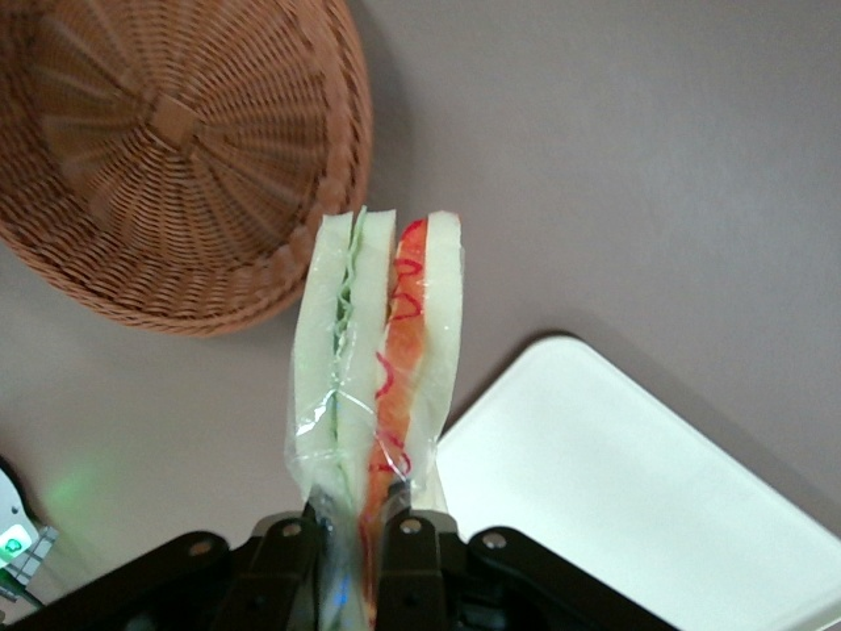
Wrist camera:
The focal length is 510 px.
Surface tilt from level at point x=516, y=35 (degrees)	0
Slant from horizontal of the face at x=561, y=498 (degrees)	1
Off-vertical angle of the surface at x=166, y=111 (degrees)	89
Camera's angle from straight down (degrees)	23
